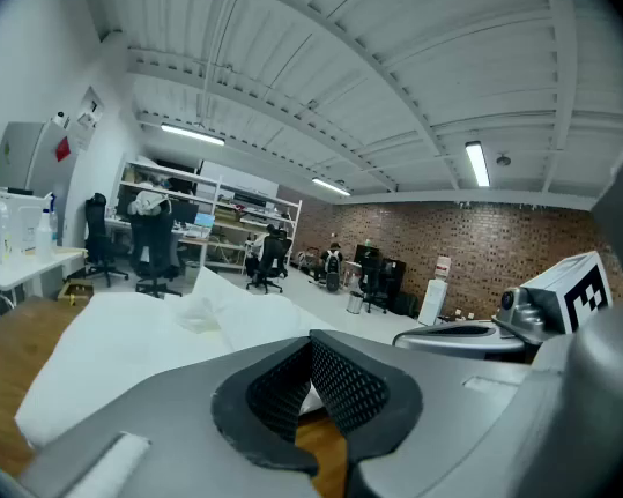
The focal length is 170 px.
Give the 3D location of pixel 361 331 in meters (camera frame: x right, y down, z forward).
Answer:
(0.696, 1.140, 2.253)

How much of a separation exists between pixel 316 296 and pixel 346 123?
303.1 centimetres

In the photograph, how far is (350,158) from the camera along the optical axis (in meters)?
2.925

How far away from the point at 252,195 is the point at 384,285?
11.135ft

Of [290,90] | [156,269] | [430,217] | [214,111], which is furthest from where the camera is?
[430,217]

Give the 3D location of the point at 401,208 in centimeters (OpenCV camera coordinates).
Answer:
(209.2, -92.8, 373.1)

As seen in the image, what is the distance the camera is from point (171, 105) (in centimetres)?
186.7

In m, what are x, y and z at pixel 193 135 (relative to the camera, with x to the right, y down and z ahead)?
(-1.960, -1.912, 2.227)

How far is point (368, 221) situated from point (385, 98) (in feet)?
10.307

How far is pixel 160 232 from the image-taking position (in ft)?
4.431

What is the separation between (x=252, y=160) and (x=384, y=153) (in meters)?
2.895

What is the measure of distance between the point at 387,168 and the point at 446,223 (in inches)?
61.99

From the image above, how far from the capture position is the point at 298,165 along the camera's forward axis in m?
3.961

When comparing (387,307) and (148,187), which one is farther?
(387,307)

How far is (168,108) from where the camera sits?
191.6cm

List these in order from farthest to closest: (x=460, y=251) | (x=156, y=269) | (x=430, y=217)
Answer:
(x=430, y=217) > (x=460, y=251) > (x=156, y=269)

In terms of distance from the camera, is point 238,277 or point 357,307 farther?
point 238,277

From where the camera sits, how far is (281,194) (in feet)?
21.461

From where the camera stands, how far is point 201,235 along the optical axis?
92.11 inches

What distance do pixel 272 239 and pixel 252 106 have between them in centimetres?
199.0

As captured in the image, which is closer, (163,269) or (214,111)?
(163,269)

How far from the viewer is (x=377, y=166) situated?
322.3cm

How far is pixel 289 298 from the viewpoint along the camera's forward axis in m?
2.928
